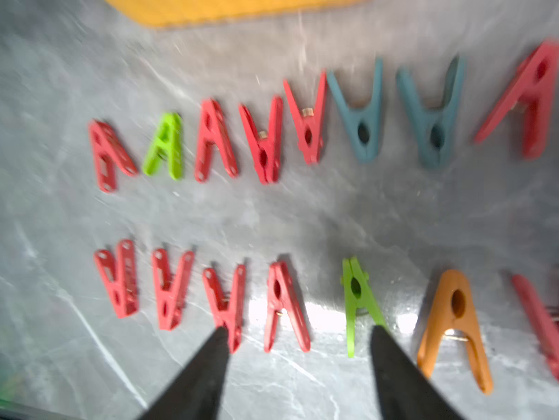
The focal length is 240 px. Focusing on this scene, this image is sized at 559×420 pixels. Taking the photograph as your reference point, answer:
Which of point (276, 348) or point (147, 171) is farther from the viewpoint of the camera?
point (147, 171)

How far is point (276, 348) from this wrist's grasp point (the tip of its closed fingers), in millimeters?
82

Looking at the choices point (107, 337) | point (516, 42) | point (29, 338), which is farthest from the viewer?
point (29, 338)

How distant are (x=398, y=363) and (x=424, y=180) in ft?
0.34

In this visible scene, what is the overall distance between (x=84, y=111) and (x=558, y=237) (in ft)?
1.16

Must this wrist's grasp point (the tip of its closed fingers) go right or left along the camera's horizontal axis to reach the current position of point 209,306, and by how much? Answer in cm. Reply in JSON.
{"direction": "left", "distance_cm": 5.8}

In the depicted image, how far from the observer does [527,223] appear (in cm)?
12.3

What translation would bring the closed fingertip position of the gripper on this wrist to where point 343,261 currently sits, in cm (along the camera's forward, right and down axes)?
(5.3, 3.6, -1.8)

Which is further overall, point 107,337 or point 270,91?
point 107,337

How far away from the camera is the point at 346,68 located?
0.15 metres

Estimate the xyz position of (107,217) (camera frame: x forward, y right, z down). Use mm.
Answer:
(211, -148, 5)

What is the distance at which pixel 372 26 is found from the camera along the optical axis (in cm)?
14.6

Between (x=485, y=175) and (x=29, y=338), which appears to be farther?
(x=29, y=338)

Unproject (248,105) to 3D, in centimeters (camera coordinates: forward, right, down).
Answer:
(17.1, -2.2, -7.1)

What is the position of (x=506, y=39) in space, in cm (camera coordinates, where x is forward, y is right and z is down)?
(12.5, 13.0, -9.1)

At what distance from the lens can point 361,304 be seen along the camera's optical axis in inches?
5.53

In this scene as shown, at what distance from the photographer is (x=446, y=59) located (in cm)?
13.4

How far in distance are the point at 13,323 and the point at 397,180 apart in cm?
36.6

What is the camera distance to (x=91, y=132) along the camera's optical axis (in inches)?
7.94

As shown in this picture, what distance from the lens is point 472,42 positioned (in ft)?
0.42

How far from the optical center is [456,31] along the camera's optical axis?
0.13 metres

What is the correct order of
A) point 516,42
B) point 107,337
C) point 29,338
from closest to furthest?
point 516,42
point 107,337
point 29,338

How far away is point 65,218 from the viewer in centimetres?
22.5

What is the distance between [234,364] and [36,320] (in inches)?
8.03

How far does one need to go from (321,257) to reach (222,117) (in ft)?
0.39

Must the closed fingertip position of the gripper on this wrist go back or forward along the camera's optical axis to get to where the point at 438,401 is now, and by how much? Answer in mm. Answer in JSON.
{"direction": "back", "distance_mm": 41}

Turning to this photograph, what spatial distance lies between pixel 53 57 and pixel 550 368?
0.43 m
